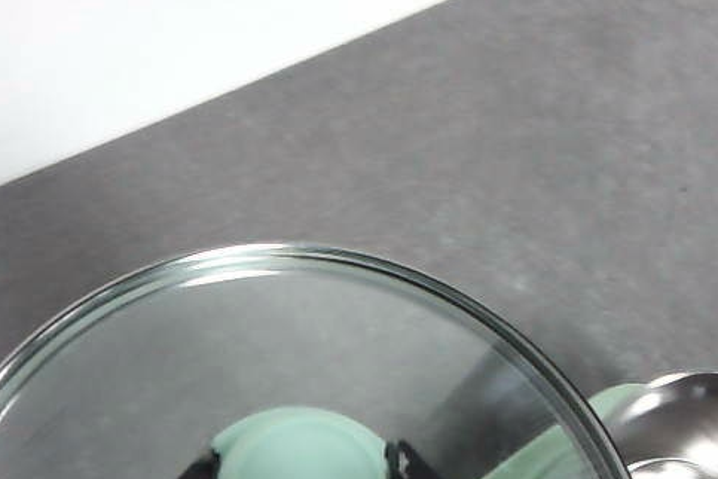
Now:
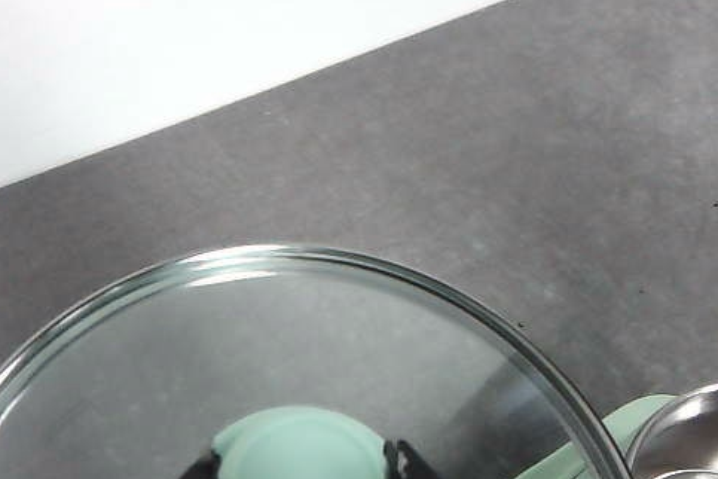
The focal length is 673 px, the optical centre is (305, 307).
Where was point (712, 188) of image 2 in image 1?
[679, 172]
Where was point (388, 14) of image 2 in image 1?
[349, 10]
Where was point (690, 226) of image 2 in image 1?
[658, 212]
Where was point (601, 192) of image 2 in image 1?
[568, 182]
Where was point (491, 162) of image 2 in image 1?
[457, 156]
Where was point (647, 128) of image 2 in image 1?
[612, 115]
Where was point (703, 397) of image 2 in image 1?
[669, 387]
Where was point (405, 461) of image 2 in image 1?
on the gripper
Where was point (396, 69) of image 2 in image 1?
[359, 65]
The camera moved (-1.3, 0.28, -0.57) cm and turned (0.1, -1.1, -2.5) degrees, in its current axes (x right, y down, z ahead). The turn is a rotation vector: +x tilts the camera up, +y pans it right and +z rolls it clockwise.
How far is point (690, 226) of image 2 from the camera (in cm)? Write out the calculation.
Match in image 1: (658, 212)
Lens distortion: small
Corrected for the turn = (658, 212) rotated by (-0.1, 1.1, 2.5) degrees = (678, 228)
Disparity in x = 678 - 690 = -12 px
Pixels from centre = 678 - 305 = 373 px
Depth = (focal length · move right - pixels from centre · move ahead) / disparity = (673 · (-1.3) - 373 · (-0.57)) / (-12) = (-874.9 - (-212.61)) / (-12) = -662.29 / (-12) = 55.2 cm
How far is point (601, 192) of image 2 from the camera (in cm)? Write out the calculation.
Match in image 1: (568, 182)
Lens distortion: small
Corrected for the turn = (568, 182) rotated by (-0.1, 1.1, 2.5) degrees = (588, 194)
Disparity in x = 588 - 601 = -13 px
Pixels from centre = 588 - 305 = 283 px
Depth = (focal length · move right - pixels from centre · move ahead) / disparity = (673 · (-1.3) - 283 · (-0.57)) / (-13) = (-874.9 - (-161.31)) / (-13) = -713.59 / (-13) = 54.9 cm
